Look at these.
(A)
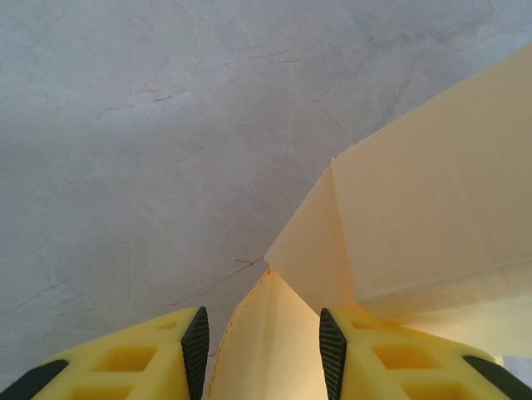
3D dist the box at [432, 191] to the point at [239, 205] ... 89mm
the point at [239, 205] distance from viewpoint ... 145mm
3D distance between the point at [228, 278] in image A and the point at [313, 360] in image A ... 50mm
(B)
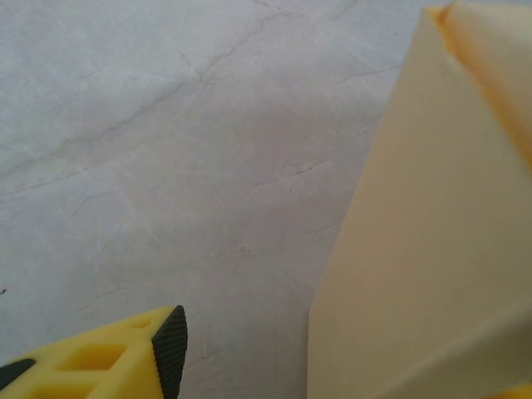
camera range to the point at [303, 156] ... 146mm
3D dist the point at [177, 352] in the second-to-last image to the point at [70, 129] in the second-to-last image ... 98mm
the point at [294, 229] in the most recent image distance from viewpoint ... 131mm
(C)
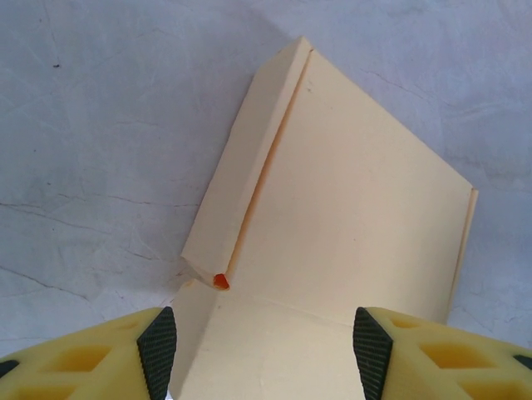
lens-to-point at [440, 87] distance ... 250mm
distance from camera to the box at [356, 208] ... 144mm
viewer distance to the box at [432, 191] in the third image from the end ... 70mm
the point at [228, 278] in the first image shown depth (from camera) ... 138mm
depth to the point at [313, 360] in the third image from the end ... 137mm
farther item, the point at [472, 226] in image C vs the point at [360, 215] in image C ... The point at [472, 226] in image C
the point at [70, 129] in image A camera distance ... 121mm
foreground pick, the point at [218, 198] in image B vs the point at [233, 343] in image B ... The point at [233, 343] in image B
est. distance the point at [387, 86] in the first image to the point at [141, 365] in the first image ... 195mm
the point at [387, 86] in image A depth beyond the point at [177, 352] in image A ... 133mm
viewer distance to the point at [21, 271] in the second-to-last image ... 122mm
